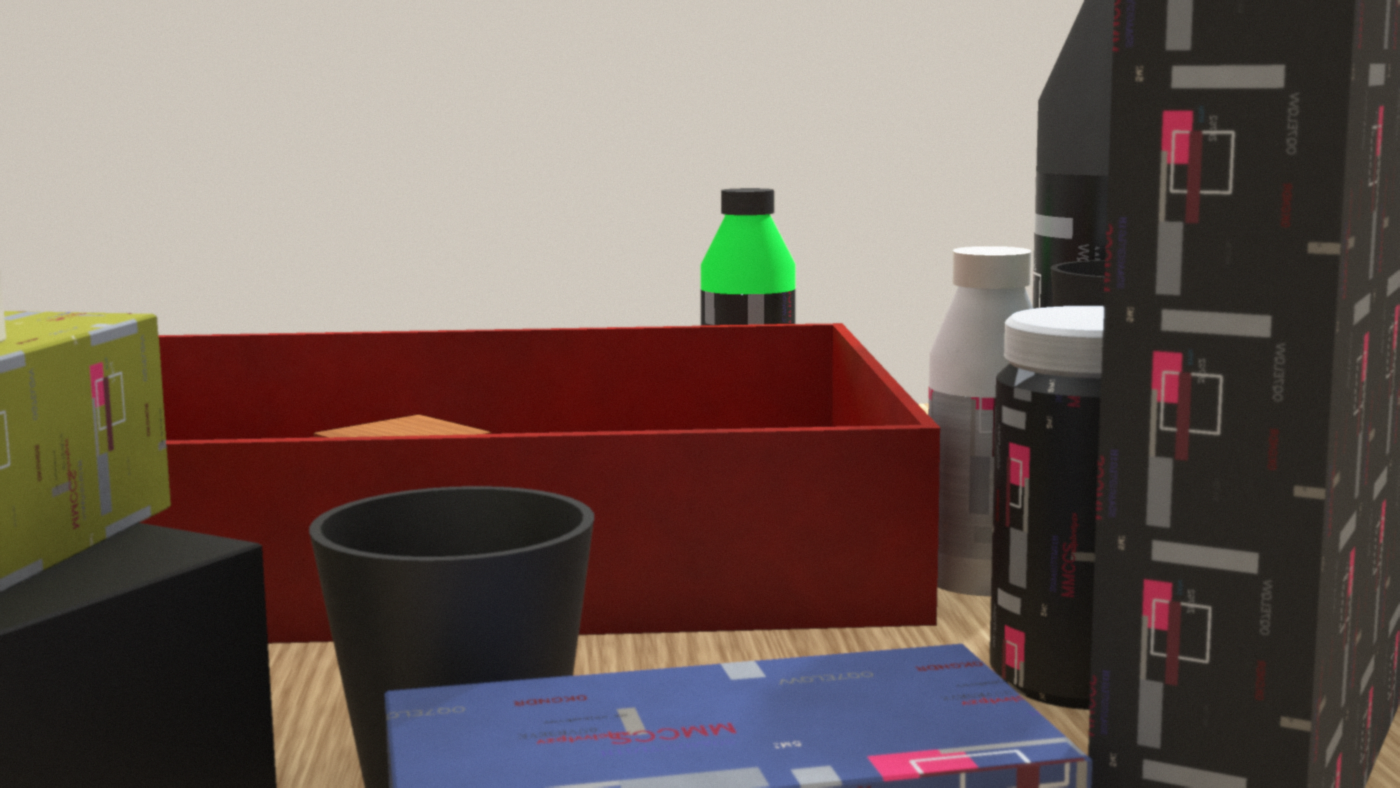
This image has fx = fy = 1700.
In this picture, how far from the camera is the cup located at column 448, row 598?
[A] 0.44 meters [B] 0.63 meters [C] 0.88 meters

A

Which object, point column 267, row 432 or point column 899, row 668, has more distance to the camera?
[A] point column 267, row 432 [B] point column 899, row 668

A

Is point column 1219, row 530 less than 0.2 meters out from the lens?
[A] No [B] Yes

A

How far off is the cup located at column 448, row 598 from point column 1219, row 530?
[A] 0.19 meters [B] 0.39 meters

A

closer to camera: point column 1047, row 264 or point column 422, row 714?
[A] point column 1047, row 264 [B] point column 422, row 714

B

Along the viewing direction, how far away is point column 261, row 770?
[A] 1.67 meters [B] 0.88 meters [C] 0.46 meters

C

